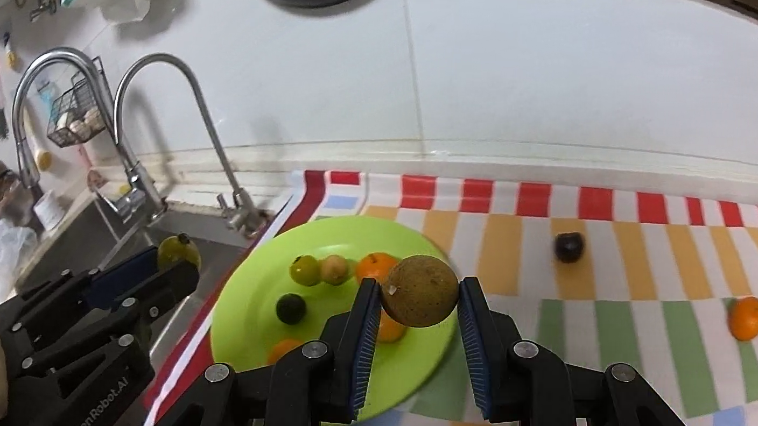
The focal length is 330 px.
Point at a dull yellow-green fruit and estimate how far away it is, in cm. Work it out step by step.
Position in the image: (421, 288)
Opposite edges: (381, 291), (457, 291)
Size in the image = 457 - 381 = 76 px
Actual size ≈ 2.7 cm
Distance = focal length * actual size / size in the image = 330 * 2.7 / 76 = 11.7 cm
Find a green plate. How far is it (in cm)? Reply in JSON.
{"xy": [245, 327], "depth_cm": 25.1}
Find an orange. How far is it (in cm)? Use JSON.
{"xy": [376, 266], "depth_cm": 26.5}
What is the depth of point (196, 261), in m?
0.155
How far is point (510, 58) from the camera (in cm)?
30.3
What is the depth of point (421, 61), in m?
0.327
